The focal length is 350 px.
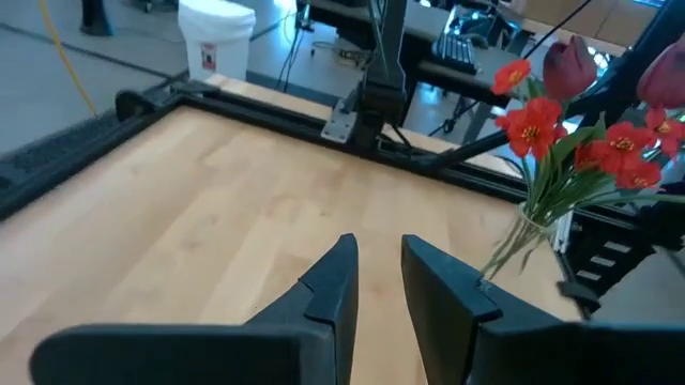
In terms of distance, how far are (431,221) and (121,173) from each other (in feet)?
1.555

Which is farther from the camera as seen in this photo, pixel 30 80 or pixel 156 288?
pixel 30 80

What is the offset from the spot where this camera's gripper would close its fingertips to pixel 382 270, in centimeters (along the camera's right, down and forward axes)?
(3.9, 7.9, 35.2)

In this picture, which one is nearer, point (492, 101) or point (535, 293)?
point (535, 293)

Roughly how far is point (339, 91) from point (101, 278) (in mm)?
2798

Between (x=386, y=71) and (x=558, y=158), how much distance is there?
357mm

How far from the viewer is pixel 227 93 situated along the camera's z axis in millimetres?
715

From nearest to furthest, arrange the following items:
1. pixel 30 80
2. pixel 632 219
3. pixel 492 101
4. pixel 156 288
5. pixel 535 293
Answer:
pixel 156 288 < pixel 535 293 < pixel 632 219 < pixel 492 101 < pixel 30 80

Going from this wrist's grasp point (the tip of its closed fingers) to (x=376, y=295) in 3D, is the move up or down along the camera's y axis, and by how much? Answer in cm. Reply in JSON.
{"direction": "down", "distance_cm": 10.4}

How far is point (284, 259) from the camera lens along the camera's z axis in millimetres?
440

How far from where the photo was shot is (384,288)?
440mm

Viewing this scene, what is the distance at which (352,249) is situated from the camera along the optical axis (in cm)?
9.4

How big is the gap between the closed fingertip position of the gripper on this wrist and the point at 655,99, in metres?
0.291

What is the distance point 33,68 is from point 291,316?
321.2cm

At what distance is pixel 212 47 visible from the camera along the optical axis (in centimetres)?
222.5

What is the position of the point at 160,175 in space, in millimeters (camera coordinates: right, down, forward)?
(-273, -30, 508)

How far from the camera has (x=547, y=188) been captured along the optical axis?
33.9 cm

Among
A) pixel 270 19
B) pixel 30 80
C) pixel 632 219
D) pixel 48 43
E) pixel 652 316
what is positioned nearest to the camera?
pixel 632 219

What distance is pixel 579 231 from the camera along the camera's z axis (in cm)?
68.2

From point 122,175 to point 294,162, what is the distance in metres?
0.261

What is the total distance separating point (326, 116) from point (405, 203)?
0.960ft

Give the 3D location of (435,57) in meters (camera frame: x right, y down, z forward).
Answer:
(0.282, -0.437, 1.085)

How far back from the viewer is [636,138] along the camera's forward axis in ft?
0.839

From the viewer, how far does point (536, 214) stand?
364mm

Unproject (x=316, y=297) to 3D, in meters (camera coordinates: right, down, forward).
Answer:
(-0.006, 0.020, 0.067)

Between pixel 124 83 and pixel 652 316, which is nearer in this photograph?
pixel 652 316

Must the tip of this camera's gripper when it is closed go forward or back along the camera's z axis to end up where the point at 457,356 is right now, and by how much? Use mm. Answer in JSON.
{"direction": "back", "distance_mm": 45}
